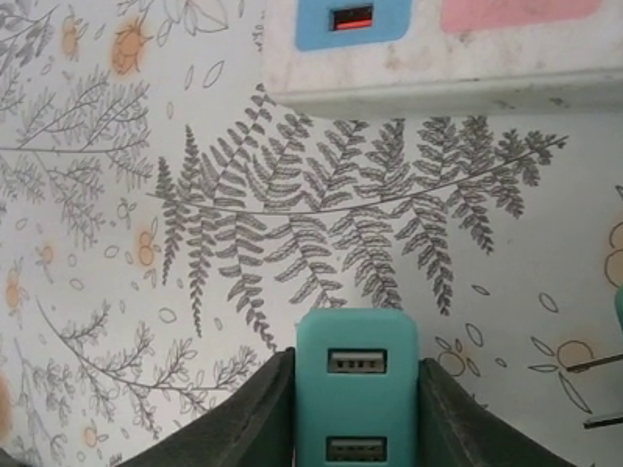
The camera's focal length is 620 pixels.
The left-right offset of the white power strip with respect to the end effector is 1.4 inches to the right.
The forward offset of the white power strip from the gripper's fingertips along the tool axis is 1.5 inches.
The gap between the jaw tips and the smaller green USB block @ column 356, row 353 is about 0.9 inches.
